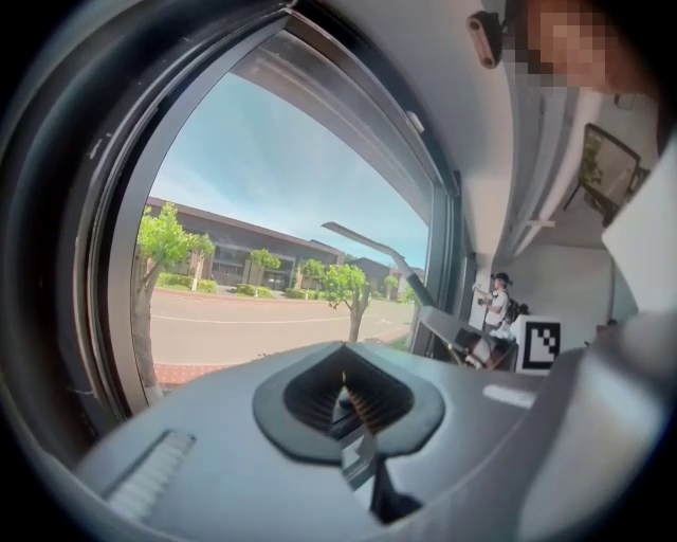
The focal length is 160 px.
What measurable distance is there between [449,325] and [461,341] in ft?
0.088

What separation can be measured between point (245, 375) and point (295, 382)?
0.024m

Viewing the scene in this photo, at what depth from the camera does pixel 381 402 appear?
0.070 meters

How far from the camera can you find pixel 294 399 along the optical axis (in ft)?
0.198

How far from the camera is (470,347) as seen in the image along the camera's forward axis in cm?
15.7

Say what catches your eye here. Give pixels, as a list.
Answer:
- person (494, 306)
- squeegee (373, 246)

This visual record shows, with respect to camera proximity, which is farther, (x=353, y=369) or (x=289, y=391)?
(x=353, y=369)

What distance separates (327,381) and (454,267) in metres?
0.650

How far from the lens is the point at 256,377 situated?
6.1 cm

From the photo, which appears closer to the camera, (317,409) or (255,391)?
(255,391)

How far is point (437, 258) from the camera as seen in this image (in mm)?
559

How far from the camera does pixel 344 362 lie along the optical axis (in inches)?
3.78

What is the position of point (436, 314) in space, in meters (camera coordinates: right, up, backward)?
(0.136, -0.065, -0.203)

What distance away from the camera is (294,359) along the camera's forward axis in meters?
0.081

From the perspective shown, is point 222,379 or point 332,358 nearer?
point 222,379

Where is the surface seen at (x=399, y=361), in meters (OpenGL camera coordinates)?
(0.032, -0.051, -0.078)

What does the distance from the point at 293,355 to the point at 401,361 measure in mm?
61

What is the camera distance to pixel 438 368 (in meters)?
0.066
